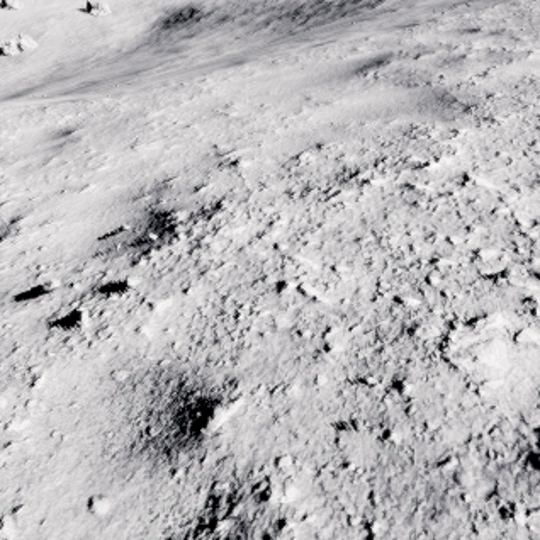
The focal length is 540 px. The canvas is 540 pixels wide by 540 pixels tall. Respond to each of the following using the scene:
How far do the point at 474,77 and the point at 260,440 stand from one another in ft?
11.5

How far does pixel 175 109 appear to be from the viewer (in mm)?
4950

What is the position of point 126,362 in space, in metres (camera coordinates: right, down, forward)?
(-0.46, 0.30, 1.69)

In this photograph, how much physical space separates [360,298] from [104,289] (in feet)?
3.35

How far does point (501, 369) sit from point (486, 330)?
0.18m

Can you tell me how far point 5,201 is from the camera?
3431 millimetres

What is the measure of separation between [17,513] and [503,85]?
390 centimetres

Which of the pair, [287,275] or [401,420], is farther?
[287,275]

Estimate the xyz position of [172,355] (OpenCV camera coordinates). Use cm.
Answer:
(-31, 28, 168)

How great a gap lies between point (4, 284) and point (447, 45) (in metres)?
4.79

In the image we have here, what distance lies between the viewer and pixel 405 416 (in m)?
1.32

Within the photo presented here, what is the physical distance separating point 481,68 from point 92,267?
3497 millimetres

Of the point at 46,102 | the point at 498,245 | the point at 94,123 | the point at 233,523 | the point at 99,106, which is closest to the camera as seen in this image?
the point at 233,523

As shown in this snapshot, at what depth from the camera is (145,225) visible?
2687 millimetres

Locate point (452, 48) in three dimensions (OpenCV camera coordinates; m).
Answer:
(1.62, -1.96, 5.38)

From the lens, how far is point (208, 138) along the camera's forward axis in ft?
12.8

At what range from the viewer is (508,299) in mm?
1709

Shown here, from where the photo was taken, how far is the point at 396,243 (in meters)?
2.13

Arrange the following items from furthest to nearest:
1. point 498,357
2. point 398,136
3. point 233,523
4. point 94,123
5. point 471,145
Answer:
point 94,123
point 398,136
point 471,145
point 498,357
point 233,523

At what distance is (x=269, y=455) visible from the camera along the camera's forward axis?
127 cm

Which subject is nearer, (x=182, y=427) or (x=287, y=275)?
(x=182, y=427)

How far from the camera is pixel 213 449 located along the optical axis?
4.29 ft

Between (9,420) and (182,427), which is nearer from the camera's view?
(182,427)
